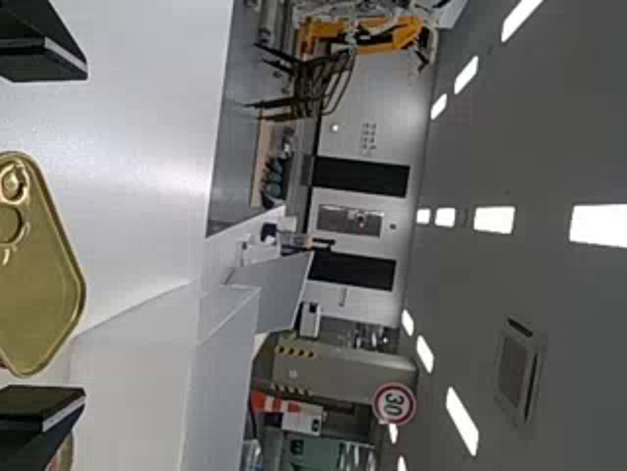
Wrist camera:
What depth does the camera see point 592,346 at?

2.90 metres

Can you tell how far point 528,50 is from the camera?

4.93 metres

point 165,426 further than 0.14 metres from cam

yep

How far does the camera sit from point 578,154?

3.49 metres

